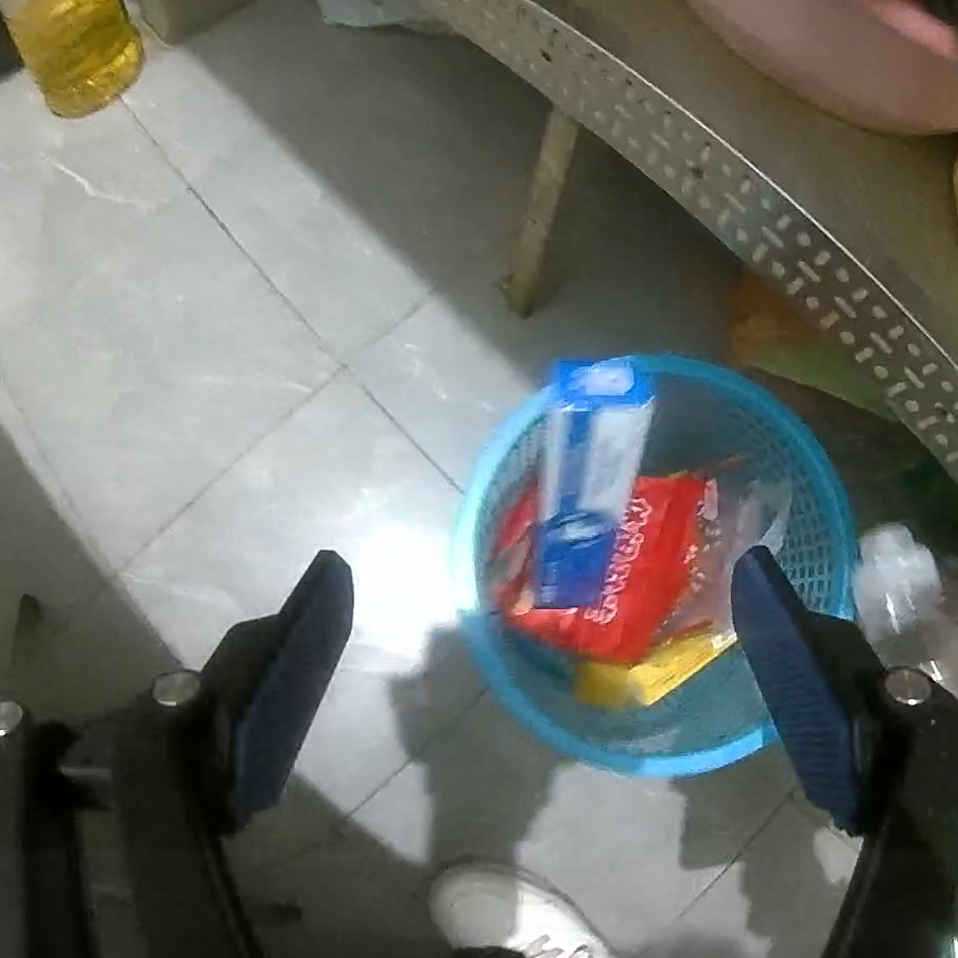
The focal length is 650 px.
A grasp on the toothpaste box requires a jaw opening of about 5 cm.
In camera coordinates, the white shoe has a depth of 41 cm.
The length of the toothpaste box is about 15 cm.
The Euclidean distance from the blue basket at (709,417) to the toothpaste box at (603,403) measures 11 cm.
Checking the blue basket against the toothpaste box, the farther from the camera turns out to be the blue basket.
